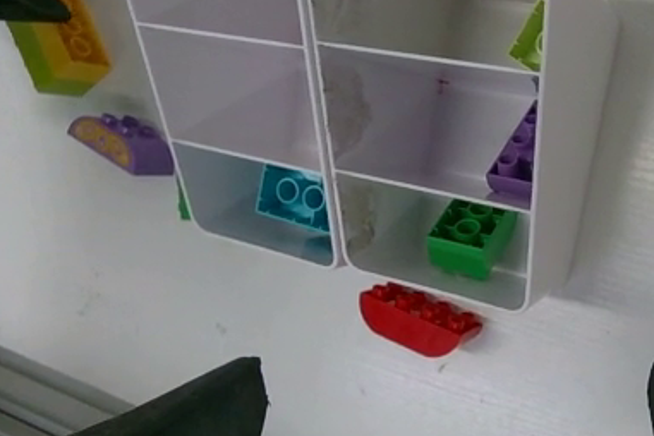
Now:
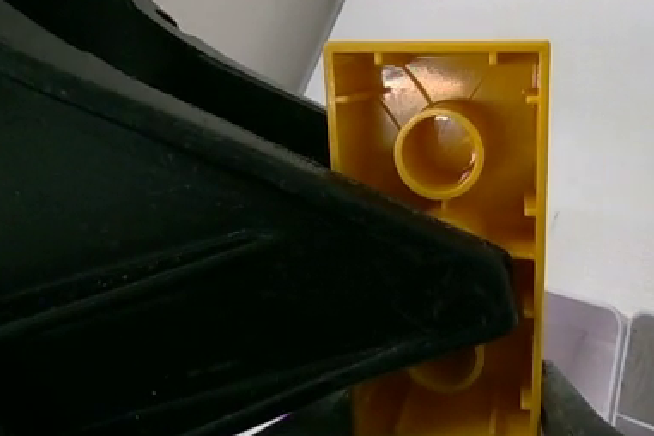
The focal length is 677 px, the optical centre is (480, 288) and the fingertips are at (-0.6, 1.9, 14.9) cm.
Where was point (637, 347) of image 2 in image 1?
out of view
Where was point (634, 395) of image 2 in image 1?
[336, 16]
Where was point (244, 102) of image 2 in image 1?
out of view
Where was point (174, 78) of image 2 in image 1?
out of view
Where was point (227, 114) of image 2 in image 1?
out of view
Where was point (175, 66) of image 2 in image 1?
out of view
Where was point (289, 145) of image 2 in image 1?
out of view
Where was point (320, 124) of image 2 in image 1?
out of view
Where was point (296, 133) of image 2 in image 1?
out of view
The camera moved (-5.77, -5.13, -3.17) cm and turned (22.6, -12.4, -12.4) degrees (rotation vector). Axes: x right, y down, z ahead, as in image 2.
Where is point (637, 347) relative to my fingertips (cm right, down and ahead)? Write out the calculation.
In image 1: out of view, so can't triangulate
Depth by eye ≈ 31.8 cm
Right of the camera = (x − centre x) × depth / focal length = (637 − 480) × 31.8 / 677 = 7.4 cm
Down from the camera = (y − centre y) × depth / focal length = (347 − 288) × 31.8 / 677 = 2.8 cm
From the fingertips = (right, down, depth) − fingertips = (7.4, 2.8, 31.8) − (-0.6, 1.9, 14.9) = (8.0, 0.9, 16.9) cm
Would the fingertips close on that exact spot? no
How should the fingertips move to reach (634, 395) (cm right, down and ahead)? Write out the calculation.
In image 1: (336, 16)
Lens distortion: small
Corrected for the turn = (336, 16) rotated by (-22.6, 12.4, 12.4) degrees = (519, 290)
Disparity in x = 519 − 634 = -115 px
Pixels from centre = 519 − 480 = 39 px
Depth = (focal length × move right − pixels from centre × move ahead) / disparity = (677 × (-5.77) − 39 × (-3.17)) / (-115) = (-3906.29 − (-123.63)) / (-115) = -3782.66 / (-115) = 32.9 cm
Right of the camera = (x − centre x) × depth / focal length = (634 − 480) × 32.9 / 677 = 7.5 cm
Down from the camera = (y − centre y) × depth / focal length = (395 − 288) × 32.9 / 677 = 5.2 cm
From the fingertips = (right, down, depth) − fingertips = (7.5, 5.2, 32.9) − (-0.6, 1.9, 14.9) = (8.1, 3.3, 18.0) cm
Would the fingertips close on that exact spot? no
